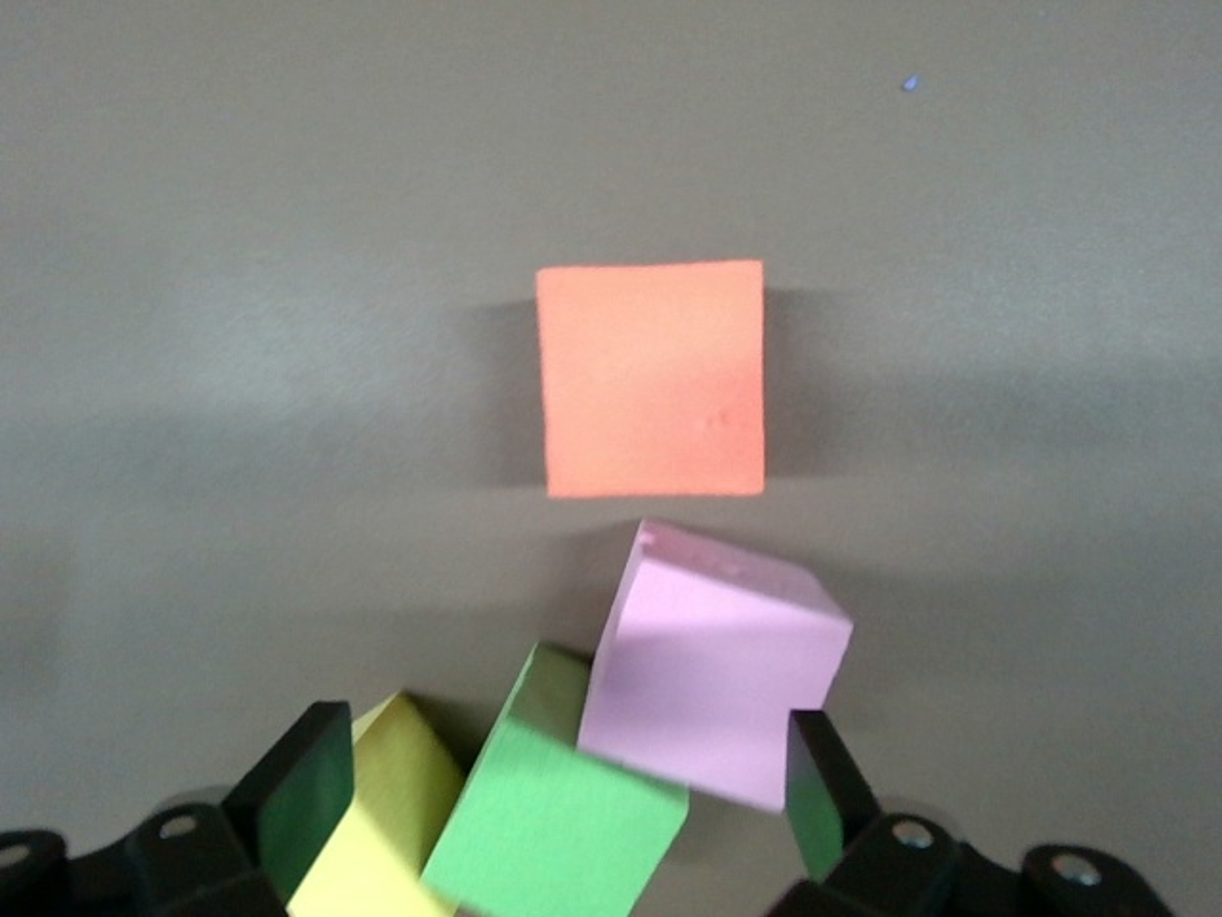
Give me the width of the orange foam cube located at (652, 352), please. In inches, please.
approximately 2.3 inches
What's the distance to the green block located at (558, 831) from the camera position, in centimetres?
approximately 21.7 centimetres
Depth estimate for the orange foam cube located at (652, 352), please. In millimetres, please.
approximately 200 millimetres
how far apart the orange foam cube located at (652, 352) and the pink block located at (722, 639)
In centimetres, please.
approximately 8.2 centimetres
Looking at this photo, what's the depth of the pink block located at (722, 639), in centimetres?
approximately 20.6 centimetres
